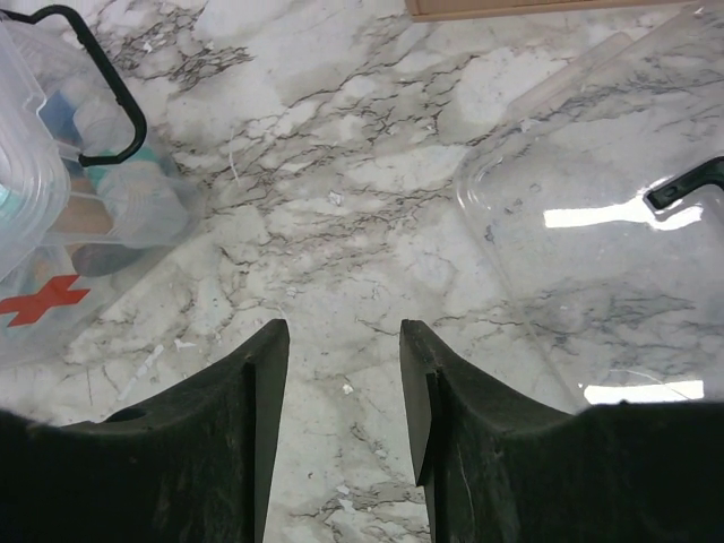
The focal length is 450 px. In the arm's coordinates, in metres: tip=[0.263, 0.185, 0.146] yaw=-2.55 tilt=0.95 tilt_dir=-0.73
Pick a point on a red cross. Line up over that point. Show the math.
Red cross: at (41, 300)
Where the gripper would land: (419, 308)
Gap right in the picture ≈ -0.233 m
Gap up in the picture ≈ 0.006 m
Picture right, in the arm's axes = (cos(yaw), sin(yaw)) = (cos(-2.55), sin(-2.55)) = (-0.830, -0.558)
Picture up, in the arm's axes = (-sin(yaw), cos(yaw)) = (0.558, -0.830)
Move = gap right × picture right + gap up × picture up = -0.233 × (-0.830, -0.558) + 0.006 × (0.558, -0.830) = (0.197, 0.125) m
New position = tip + move = (0.263, 0.185) + (0.197, 0.125) = (0.460, 0.310) m
Distance to move = √(0.197² + 0.125²) = 0.233 m
Already lined up (within 0.02 m)? 0.233 ≥ 0.02, so no
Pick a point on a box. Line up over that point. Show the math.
Box: at (58, 214)
Where the gripper would land: (419, 308)
Gap right in the picture ≈ -0.150 m
Gap up in the picture ≈ 0.049 m
Picture right, in the arm's axes = (cos(yaw), sin(yaw)) = (cos(-2.55), sin(-2.55)) = (-0.830, -0.558)
Picture up, in the arm's axes = (-sin(yaw), cos(yaw)) = (0.558, -0.830)
Move = gap right × picture right + gap up × picture up = -0.150 × (-0.830, -0.558) + 0.049 × (0.558, -0.830) = (0.152, 0.043) m
New position = tip + move = (0.263, 0.185) + (0.152, 0.043) = (0.415, 0.228) m
Distance to move = √(0.152² + 0.043²) = 0.158 m
Already lined up (within 0.02 m)? 0.158 ≥ 0.02, so no
